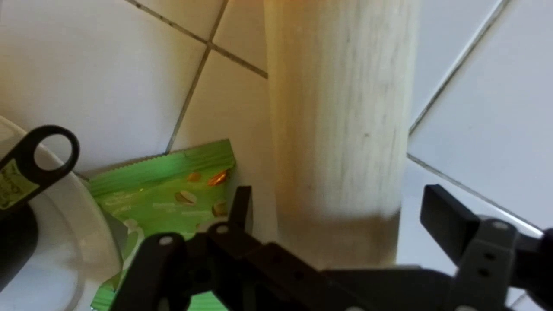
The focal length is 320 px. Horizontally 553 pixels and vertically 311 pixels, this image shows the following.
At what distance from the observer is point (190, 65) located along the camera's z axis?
0.546ft

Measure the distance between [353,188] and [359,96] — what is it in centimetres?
3.7

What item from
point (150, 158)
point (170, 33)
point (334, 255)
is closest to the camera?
point (334, 255)

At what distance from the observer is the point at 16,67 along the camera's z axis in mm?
182

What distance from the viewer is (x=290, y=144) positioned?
0.416 feet

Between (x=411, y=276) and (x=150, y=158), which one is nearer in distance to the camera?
(x=411, y=276)

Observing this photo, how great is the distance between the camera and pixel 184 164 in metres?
0.182

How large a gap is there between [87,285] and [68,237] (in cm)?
3.4

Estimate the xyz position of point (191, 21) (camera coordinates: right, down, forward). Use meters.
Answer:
(-0.044, -0.068, 0.159)

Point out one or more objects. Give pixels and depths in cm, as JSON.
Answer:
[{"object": "green packet", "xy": [173, 190], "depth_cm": 17.6}]

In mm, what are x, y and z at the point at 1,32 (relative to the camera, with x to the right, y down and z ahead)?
(-154, -70, 177)

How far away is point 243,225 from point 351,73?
7.0cm

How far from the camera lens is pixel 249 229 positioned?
0.453 feet

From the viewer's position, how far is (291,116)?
122mm

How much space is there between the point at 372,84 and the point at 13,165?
0.162 metres

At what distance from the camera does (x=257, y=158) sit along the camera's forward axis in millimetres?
178

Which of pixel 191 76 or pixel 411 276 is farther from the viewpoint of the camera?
pixel 191 76

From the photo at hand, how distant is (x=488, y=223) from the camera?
11.8 cm
